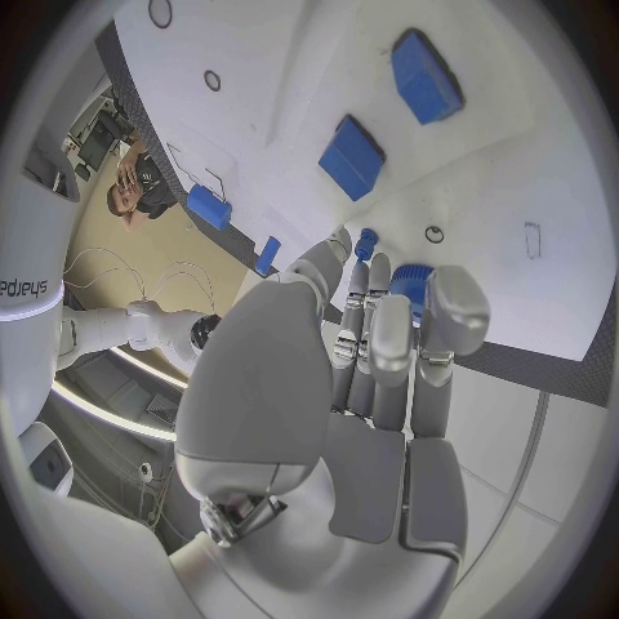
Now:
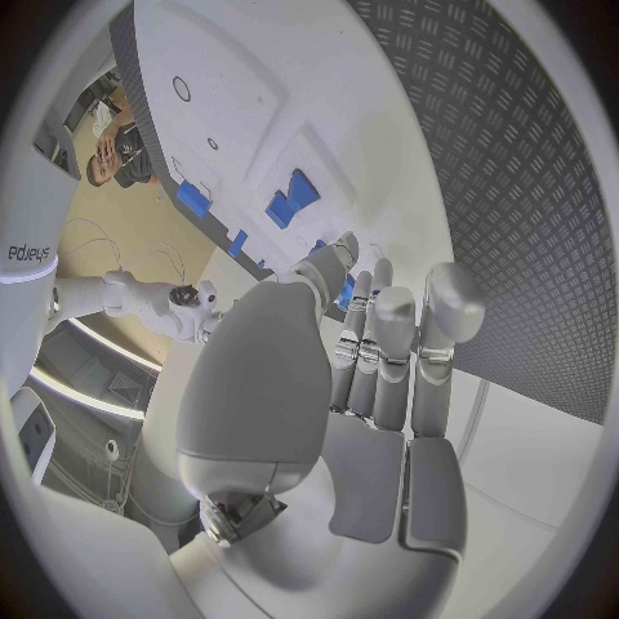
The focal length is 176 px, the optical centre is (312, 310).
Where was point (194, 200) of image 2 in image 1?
[208, 208]
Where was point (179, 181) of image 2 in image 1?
[189, 186]
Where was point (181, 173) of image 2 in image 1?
[185, 170]
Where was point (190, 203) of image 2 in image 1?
[202, 211]
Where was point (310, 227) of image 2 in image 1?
[398, 210]
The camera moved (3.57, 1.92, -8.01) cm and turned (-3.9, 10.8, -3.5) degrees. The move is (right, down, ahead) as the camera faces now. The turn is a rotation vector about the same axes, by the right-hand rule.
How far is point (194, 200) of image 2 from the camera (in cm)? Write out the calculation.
Match in image 1: (208, 208)
Lens distortion: too large to triangulate
Depth by eye ≈ 23.1 cm
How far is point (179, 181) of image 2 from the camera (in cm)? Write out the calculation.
Match in image 1: (189, 186)
Lens distortion: too large to triangulate
Depth by eye ≈ 25.1 cm
